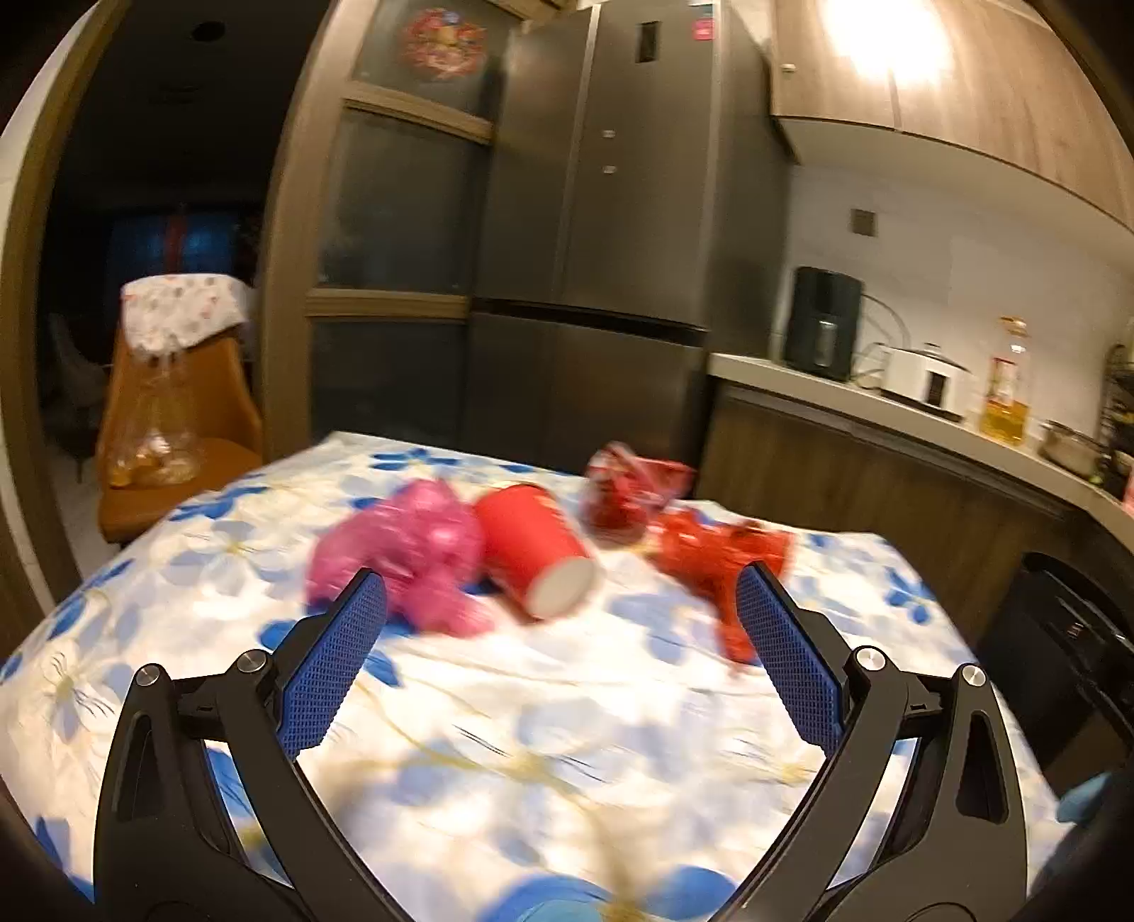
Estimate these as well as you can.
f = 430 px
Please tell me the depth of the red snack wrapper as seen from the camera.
34.2 centimetres

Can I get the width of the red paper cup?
6.3 centimetres

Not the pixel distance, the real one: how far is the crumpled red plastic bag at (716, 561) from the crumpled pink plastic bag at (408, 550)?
20.6 centimetres

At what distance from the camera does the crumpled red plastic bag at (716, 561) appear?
28.8 centimetres

